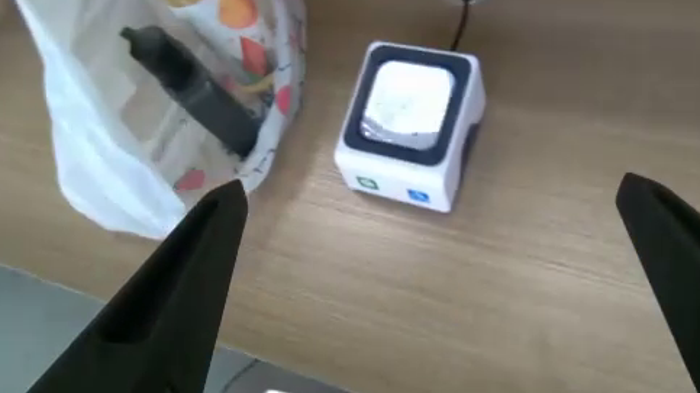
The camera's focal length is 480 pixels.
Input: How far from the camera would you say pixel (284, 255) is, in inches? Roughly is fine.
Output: 16
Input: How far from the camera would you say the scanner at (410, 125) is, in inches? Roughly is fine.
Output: 14
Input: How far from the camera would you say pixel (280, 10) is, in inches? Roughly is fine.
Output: 18
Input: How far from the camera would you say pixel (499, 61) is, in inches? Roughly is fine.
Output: 16
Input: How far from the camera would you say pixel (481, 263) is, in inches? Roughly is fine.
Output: 14
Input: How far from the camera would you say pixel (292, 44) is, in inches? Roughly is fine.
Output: 18
